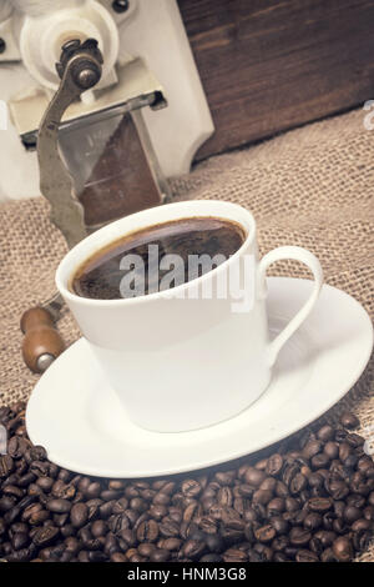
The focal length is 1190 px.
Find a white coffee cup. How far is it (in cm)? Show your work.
Location: (186, 327)
Edges: (94, 355), (321, 285)
Apparent size = sqrt((321 - 94)**2 + (355 - 285)**2) = 238 px
True size ~ 9.4 cm
Depth = focal length * true size / apparent size = 1190 * 9.4 / 238 = 47.0 cm
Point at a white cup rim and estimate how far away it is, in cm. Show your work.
Location: (137, 225)
Edges: (55, 277), (249, 212)
Apparent size = sqrt((249 - 55)**2 + (277 - 212)**2) = 205 px
True size ~ 8.6 cm
Depth = focal length * true size / apparent size = 1190 * 8.6 / 205 = 49.9 cm
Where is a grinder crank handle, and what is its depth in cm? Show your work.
Location: (59, 194)
Edges: (39, 371), (76, 39)
Apparent size = sqrt((76 - 39)**2 + (371 - 39)**2) = 334 px
True size ~ 16.6 cm
Depth = focal length * true size / apparent size = 1190 * 16.6 / 334 = 59.1 cm
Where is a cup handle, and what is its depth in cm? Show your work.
Location: (308, 304)
Edges: (272, 365), (296, 246)
Apparent size = sqrt((296 - 272)**2 + (365 - 246)**2) = 121 px
True size ~ 4.8 cm
Depth = focal length * true size / apparent size = 1190 * 4.8 / 121 = 47.2 cm
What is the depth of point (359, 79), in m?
0.707
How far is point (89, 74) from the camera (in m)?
0.577
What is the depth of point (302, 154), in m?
0.659
